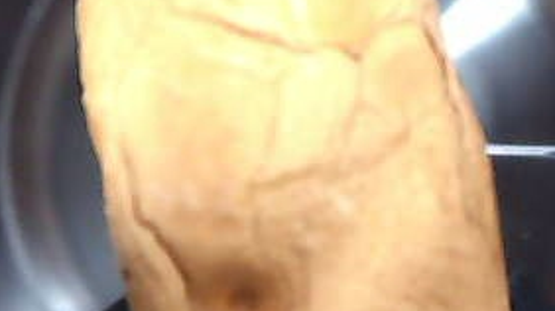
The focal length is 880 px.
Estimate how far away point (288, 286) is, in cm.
8.7
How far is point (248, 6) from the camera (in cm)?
9.2
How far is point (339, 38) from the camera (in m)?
0.093
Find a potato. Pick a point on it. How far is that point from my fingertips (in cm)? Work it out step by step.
Where the fingertips would meet: pixel (329, 310), depth ~ 12.3 cm
Potato: pixel (290, 268), depth ~ 8.7 cm
Forward = object depth - fingertip depth = 8.7 - 12.3 = -3.6 cm
Right of the fingertips ~ -0.4 cm
Down from the fingertips ~ -1.3 cm
Distance = sqrt(forward**2 + right**2 + down**2) = sqrt((-3.6)**2 + (-0.4)**2 + (-1.3)**2) = 3.8 cm
